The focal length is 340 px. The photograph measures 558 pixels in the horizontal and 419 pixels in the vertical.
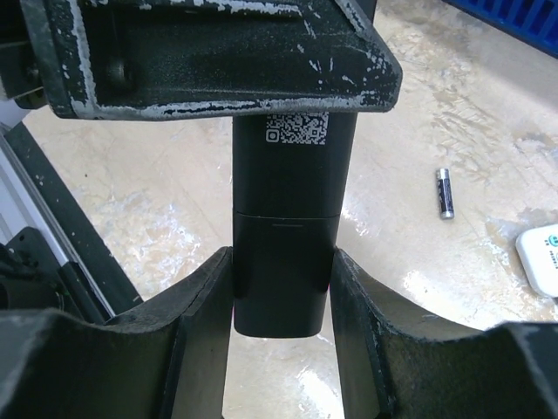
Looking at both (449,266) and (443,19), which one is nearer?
(449,266)

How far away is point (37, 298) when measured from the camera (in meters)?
0.310

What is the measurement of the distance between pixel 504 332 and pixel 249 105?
7.2cm

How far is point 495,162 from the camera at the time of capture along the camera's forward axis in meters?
0.284

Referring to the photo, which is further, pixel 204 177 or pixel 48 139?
pixel 48 139

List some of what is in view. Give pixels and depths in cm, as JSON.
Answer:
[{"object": "slim black bar-shaped remote", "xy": [283, 175], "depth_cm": 11.4}]

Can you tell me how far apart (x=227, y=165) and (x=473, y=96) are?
0.238 m

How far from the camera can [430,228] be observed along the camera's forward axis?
0.927 feet

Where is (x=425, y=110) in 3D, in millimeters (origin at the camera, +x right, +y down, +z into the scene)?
(127, -95, 312)

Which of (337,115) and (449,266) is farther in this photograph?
(449,266)

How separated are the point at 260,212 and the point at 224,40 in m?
0.056

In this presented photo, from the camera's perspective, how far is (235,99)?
8.6 centimetres

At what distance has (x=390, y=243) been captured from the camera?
28.7cm

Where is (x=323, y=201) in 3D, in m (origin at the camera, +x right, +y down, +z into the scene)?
(0.013, -0.005, 0.120)

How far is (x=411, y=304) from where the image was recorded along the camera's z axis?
8.6cm

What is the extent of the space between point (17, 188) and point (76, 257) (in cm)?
13.3

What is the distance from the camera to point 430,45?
12.95 inches

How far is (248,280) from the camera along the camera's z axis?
0.433 ft
